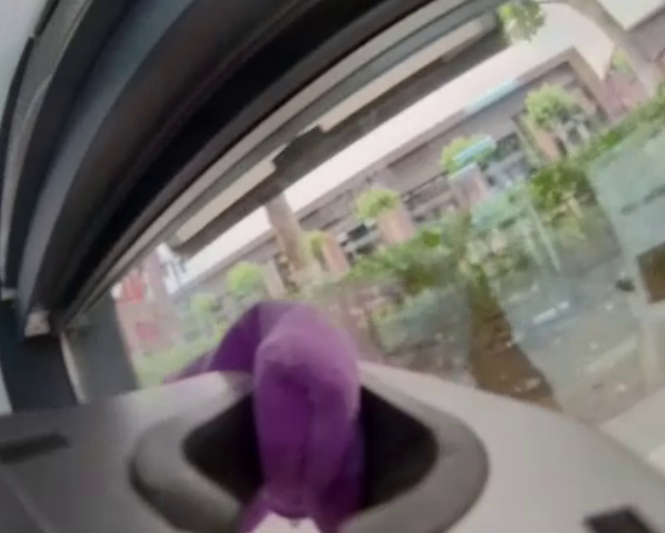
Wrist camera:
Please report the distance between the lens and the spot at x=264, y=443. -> 0.084 m
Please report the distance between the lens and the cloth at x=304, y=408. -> 0.083 m
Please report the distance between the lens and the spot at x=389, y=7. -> 0.079 m
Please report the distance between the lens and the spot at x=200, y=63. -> 0.076 m
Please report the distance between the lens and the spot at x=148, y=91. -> 0.076 m
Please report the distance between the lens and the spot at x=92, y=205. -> 0.116 m
